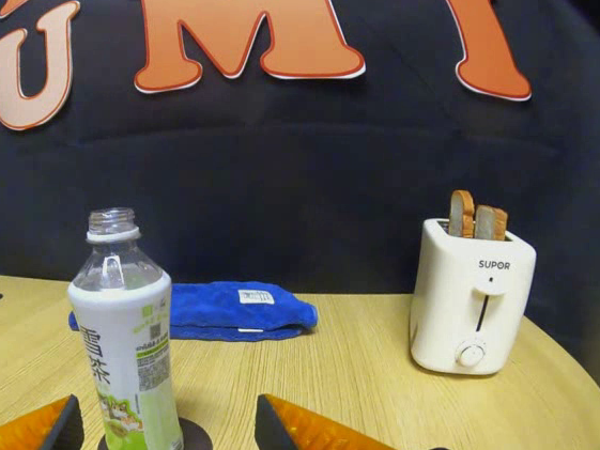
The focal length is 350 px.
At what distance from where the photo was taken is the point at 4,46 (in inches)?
18.33

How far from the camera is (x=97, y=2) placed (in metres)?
0.44

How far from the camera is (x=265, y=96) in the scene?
46.0 cm

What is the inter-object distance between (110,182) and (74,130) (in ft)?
0.45

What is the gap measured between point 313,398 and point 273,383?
0.158 ft

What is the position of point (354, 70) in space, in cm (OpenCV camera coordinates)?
(9.7, -24.1, 43.5)

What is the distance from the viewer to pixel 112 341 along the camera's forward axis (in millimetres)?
144

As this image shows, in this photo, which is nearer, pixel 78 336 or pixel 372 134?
pixel 78 336

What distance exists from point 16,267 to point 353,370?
0.73 metres

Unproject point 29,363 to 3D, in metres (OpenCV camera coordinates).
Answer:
(-0.301, 0.187, 0.272)

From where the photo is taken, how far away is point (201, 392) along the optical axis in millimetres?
287

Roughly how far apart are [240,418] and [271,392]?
0.05 metres

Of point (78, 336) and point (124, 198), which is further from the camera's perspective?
point (124, 198)

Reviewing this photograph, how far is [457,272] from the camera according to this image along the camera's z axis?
303 mm

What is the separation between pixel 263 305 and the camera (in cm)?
44.2

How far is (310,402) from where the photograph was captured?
0.29 metres
